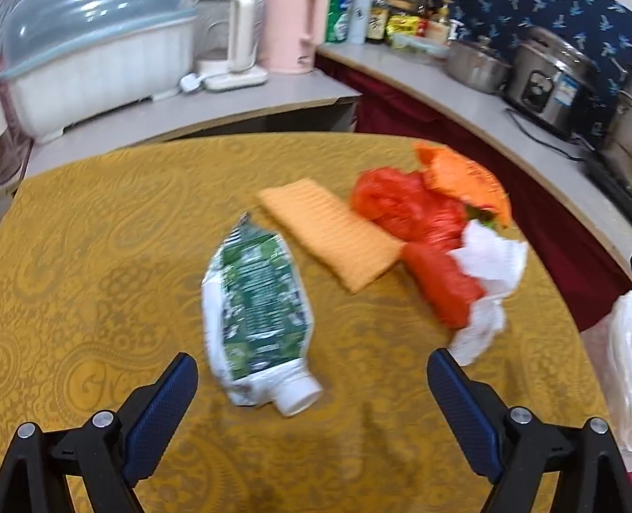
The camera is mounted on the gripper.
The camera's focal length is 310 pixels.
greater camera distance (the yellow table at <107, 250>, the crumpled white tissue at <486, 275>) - The yellow table
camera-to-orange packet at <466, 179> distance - 24.1 centimetres
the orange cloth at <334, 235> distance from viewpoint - 26.8 centimetres
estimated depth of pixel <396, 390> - 19.9 centimetres
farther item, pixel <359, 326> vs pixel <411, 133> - Pixel <411, 133>
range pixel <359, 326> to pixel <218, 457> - 13.8 centimetres
